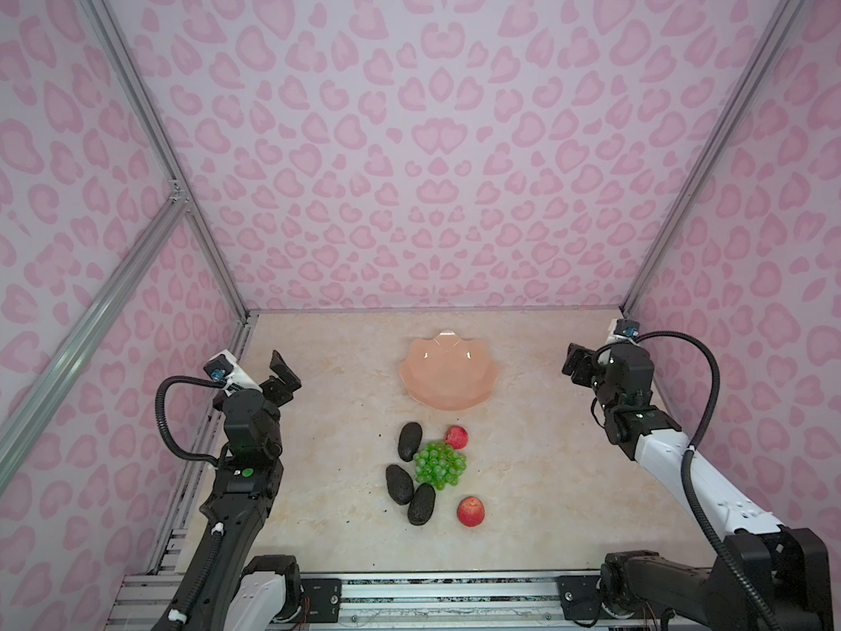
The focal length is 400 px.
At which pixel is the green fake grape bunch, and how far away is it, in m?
(437, 464), 0.860 m
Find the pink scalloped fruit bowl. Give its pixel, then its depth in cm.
(446, 371), 105.3 cm
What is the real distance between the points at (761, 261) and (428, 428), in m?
0.773
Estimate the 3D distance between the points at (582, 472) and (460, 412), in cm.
30.5
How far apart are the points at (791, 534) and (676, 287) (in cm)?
78.5
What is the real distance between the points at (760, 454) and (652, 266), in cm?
53.1
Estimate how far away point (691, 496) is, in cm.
44.7
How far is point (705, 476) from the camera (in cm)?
49.9
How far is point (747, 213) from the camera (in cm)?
83.5
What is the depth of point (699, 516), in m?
0.424
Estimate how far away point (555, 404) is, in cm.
102.6
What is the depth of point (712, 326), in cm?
93.6
